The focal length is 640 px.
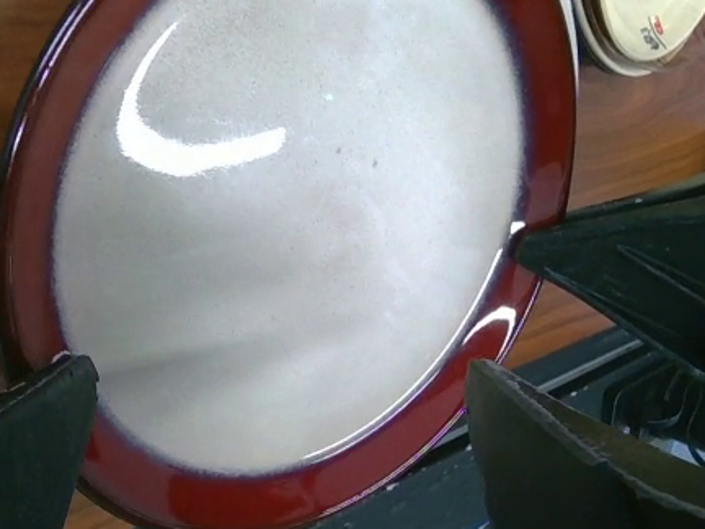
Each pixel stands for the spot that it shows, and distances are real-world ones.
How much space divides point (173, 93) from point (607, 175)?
338 mm

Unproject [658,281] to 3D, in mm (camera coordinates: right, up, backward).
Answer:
(106, -6, -227)

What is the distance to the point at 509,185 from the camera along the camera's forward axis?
0.243 meters

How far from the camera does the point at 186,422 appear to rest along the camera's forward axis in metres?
0.183

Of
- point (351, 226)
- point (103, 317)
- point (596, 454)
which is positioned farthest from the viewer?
point (351, 226)

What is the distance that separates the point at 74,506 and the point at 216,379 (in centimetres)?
8.4

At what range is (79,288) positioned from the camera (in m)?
0.150

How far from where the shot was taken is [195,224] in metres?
0.169

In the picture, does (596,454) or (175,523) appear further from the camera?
(175,523)

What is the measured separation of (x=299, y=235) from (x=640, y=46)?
0.844ft

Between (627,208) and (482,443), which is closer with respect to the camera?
(482,443)

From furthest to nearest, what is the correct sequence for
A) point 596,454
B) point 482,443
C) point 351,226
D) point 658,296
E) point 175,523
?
point 658,296 > point 351,226 > point 175,523 > point 482,443 > point 596,454

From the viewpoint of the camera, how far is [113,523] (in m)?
0.231

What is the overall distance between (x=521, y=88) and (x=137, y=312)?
0.152 m

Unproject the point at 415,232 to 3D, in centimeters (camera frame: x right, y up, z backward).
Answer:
(2.2, 1.1, -22.5)

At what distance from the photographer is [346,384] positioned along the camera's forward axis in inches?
8.78

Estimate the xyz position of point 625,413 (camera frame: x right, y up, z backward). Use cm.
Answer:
(21.2, -11.6, -50.7)

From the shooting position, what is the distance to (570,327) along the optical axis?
0.434 meters

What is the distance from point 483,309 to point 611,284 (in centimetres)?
4.7

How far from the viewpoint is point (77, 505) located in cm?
22.0

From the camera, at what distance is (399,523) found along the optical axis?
0.350m

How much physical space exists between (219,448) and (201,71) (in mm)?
111

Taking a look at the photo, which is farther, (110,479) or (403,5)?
(403,5)
